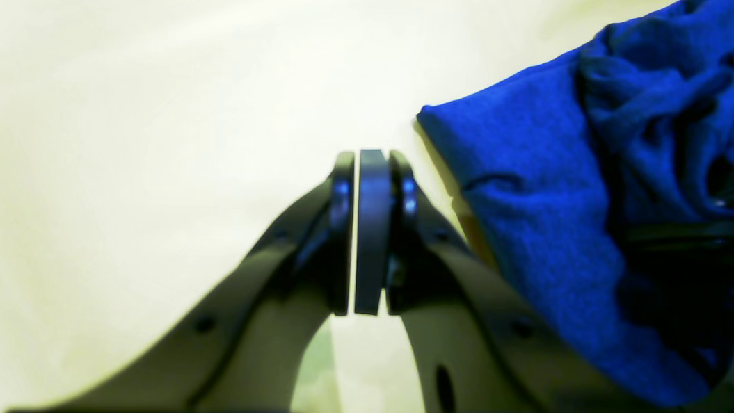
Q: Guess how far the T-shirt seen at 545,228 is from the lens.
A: Roughly 187 millimetres from the viewpoint.
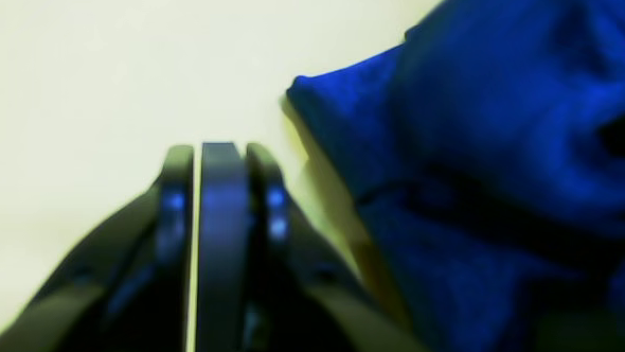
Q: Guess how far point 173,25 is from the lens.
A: Roughly 190 millimetres from the viewpoint.
